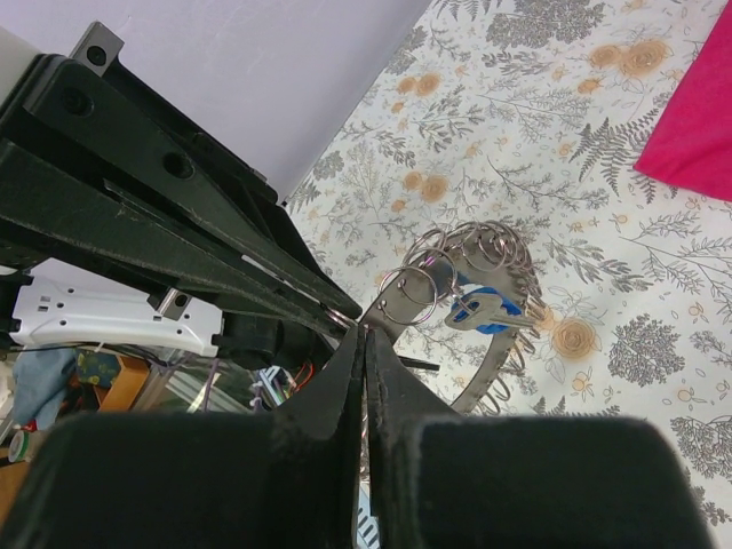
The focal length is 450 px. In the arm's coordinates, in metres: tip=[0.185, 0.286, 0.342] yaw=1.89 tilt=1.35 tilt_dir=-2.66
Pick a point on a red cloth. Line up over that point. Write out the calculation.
Red cloth: at (687, 153)
Where the gripper would land: (593, 425)
Error right in the image ≈ 0.127 m
Error up in the image ≈ 0.222 m
Image right, in the arm's axes = (cos(yaw), sin(yaw)) = (cos(1.89), sin(1.89)) = (-0.314, 0.949)
Image up, in the arm's axes = (-sin(yaw), cos(yaw)) = (-0.949, -0.314)
Move = error right × image right + error up × image up = 0.127 × (-0.314, 0.949) + 0.222 × (-0.949, -0.314) = (-0.251, 0.051) m
Goal = tip + move = (0.185, 0.286) + (-0.251, 0.051) = (-0.066, 0.337) m
Length of the move = √((-0.251)² + 0.051²) = 0.256 m
Lined up before moving (within 0.02 m)? 0.256 ≥ 0.02, so no
